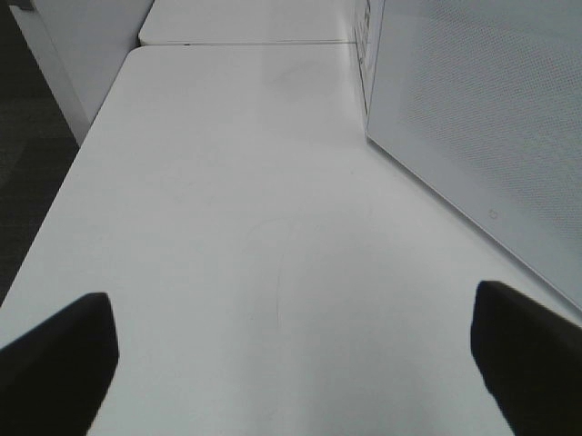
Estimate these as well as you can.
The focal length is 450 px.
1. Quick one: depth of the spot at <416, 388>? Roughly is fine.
35 centimetres.
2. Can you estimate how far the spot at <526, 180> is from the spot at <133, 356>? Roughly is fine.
35 centimetres.
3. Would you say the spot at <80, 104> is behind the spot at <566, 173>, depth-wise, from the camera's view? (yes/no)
Yes.
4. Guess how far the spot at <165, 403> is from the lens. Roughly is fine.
35 centimetres.
